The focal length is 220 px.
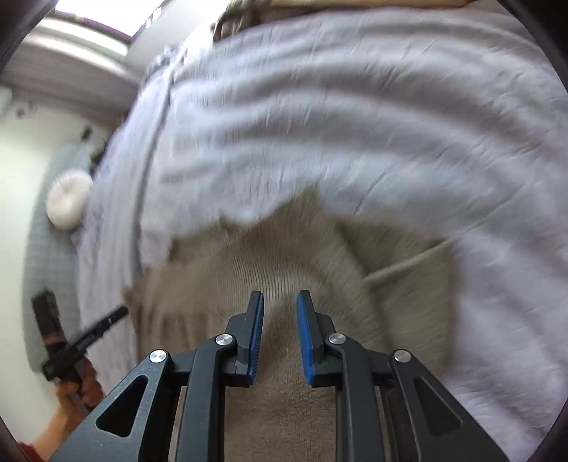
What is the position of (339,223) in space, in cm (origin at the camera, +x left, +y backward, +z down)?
(-4.3, -15.0, -1.4)

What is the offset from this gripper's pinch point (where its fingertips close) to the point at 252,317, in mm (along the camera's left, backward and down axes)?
(13, 35, -4)

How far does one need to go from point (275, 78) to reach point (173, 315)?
30.2cm

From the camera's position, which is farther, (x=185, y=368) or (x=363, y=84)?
(x=363, y=84)

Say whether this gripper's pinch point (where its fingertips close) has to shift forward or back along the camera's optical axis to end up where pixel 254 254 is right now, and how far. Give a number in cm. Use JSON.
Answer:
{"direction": "forward", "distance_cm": 5.3}

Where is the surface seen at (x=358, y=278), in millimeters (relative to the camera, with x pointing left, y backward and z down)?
(-51, -132, 22)

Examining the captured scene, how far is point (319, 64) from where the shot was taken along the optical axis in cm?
15.9

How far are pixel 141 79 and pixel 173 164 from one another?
5.019ft

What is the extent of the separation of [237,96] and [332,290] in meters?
0.257

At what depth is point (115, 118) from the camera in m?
1.290

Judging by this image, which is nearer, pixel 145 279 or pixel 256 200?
pixel 256 200

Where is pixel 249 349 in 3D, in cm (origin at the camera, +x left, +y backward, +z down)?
(1.1, -7.4, 3.8)

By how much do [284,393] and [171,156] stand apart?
388 millimetres

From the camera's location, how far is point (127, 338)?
1.093 ft

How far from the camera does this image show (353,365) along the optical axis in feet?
0.201

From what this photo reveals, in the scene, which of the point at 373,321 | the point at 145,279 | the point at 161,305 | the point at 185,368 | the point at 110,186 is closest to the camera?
the point at 185,368

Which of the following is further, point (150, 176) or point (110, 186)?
point (110, 186)

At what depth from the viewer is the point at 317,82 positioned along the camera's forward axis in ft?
0.536

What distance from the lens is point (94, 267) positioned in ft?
1.973

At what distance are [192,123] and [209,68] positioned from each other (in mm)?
166

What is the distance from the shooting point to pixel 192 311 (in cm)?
22.0

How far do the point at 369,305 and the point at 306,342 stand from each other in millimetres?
65

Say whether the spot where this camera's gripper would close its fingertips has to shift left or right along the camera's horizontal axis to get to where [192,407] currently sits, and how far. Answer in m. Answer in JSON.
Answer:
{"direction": "left", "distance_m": 0.025}

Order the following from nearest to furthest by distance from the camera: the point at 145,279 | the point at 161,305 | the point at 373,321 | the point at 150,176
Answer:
the point at 373,321 < the point at 161,305 < the point at 145,279 < the point at 150,176

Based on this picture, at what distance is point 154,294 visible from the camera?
0.281 metres

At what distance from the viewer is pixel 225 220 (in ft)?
0.682

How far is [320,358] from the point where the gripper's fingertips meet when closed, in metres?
0.059
